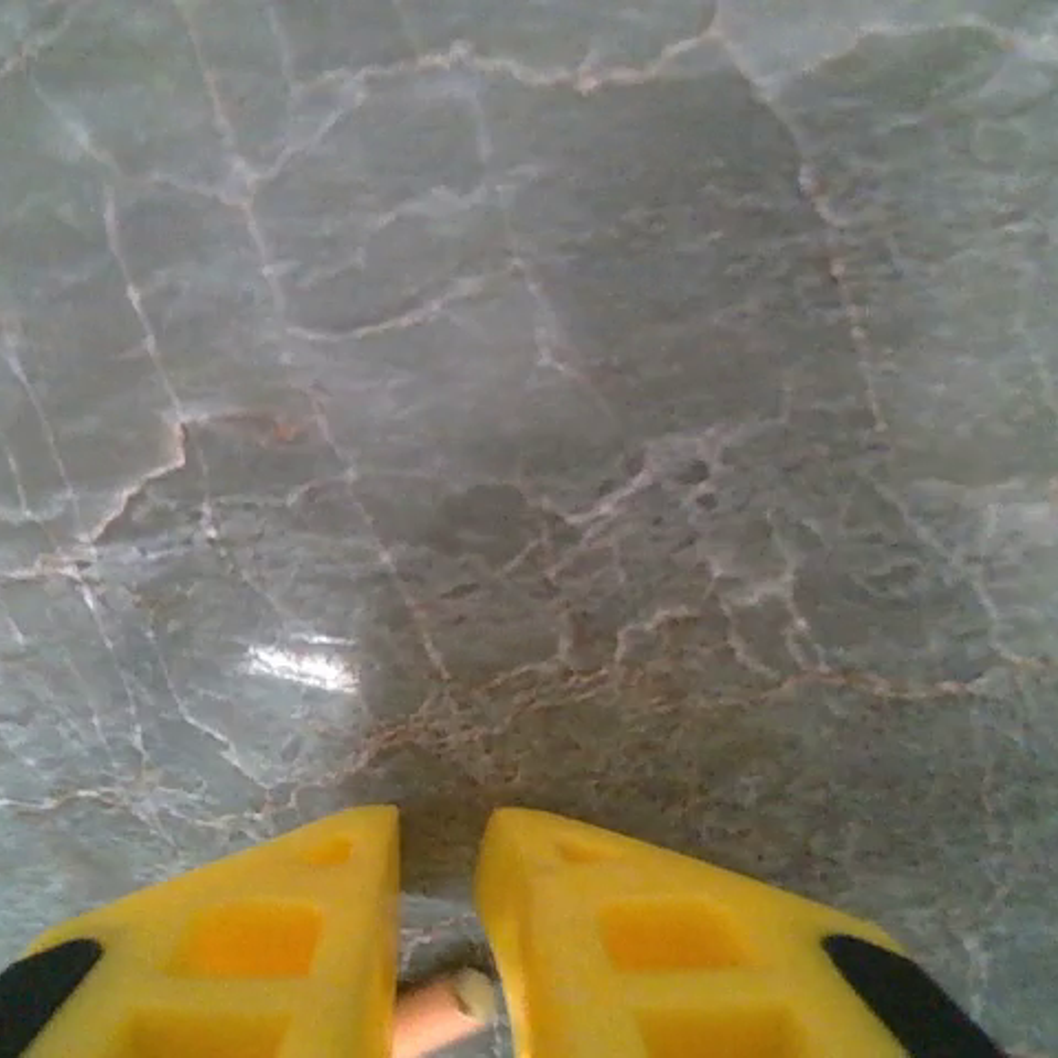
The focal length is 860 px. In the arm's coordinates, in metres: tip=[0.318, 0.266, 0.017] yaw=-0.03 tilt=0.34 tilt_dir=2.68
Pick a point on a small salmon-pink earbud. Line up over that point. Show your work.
Small salmon-pink earbud: at (437, 1019)
Spot straight below the gripper: (462, 845)
Offset right in the image ≈ -0.001 m
Offset up in the image ≈ -0.021 m
Image right, in the arm's axes = (cos(yaw), sin(yaw)) = (cos(-0.03), sin(-0.03)) = (1.000, -0.030)
Image up, in the arm's axes = (-sin(yaw), cos(yaw)) = (0.030, 1.000)
Move = offset right × image right + offset up × image up = -0.001 × (1.000, -0.030) + (-0.021) × (0.030, 1.000) = (-0.002, -0.021) m
New position = tip + move = (0.318, 0.266) + (-0.002, -0.021) = (0.316, 0.245) m
Length of the move = √((-0.002)² + (-0.021)²) = 0.021 m
Lined up to begin with (within 0.02 m)? 0.021 ≥ 0.02, so no
